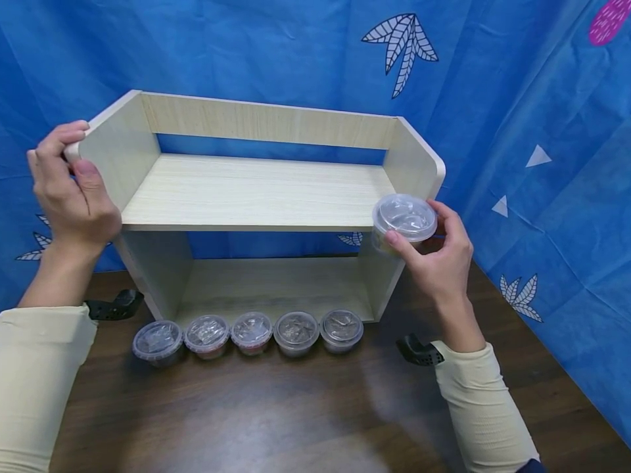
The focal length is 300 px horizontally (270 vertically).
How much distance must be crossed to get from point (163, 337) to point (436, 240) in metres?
0.460

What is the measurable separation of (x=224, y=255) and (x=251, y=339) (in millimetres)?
271

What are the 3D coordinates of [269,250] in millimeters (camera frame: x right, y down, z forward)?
(-107, 36, 739)

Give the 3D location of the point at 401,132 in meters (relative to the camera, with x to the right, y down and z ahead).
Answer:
(0.141, -0.188, 0.480)

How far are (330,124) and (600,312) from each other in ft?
1.982

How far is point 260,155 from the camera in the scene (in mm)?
557

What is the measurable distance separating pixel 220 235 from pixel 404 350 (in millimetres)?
479

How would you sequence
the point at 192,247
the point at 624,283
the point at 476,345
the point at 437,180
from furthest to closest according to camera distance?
the point at 192,247
the point at 624,283
the point at 437,180
the point at 476,345

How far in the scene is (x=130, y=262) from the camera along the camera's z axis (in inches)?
17.06

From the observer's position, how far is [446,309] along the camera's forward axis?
32.9cm

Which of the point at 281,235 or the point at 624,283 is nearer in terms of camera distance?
the point at 624,283

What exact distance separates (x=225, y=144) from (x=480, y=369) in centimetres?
51.6

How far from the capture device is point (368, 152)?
584 millimetres

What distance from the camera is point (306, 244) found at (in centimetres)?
74.4

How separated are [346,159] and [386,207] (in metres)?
0.279

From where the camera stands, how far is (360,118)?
49.4 cm

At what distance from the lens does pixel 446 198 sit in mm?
709

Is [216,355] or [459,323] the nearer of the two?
[459,323]

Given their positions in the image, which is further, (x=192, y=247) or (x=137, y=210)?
(x=192, y=247)

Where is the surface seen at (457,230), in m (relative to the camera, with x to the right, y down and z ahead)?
(0.162, -0.007, 0.330)

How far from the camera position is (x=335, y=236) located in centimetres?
75.1

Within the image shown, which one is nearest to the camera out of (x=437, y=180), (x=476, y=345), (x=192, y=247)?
(x=476, y=345)

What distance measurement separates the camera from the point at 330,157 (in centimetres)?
60.5
